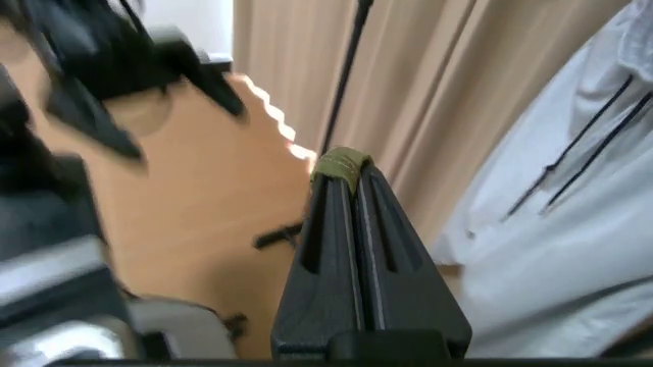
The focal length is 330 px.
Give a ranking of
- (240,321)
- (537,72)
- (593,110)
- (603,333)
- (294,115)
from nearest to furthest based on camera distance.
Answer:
(603,333), (593,110), (537,72), (240,321), (294,115)

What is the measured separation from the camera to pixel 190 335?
644 mm

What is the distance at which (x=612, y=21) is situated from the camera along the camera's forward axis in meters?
0.402

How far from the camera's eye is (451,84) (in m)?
0.729

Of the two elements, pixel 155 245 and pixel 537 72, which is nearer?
pixel 537 72

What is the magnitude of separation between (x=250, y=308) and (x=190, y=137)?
89.7 centimetres

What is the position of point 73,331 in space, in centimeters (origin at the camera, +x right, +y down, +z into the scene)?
(-30.1, 17.6, 38.8)

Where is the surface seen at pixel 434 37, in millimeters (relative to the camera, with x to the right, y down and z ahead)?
(226, -306, 681)

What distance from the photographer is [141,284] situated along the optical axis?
39.53 inches

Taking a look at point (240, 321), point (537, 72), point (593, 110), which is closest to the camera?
point (593, 110)

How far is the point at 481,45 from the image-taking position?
2.216 ft

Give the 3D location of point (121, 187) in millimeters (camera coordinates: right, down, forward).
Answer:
(-793, 10, 1274)

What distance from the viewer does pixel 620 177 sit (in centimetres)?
28.8

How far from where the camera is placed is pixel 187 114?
1649mm

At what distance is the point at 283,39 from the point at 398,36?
547mm

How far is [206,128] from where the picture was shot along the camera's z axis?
5.170 ft

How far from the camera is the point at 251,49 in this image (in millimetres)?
1459

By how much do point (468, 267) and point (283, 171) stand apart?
3.397 ft

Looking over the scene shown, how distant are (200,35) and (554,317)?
6.969 ft

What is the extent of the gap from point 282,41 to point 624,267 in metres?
1.222

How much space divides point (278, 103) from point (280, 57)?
8.05 inches

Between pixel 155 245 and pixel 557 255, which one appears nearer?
pixel 557 255

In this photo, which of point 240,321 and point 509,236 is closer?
point 509,236
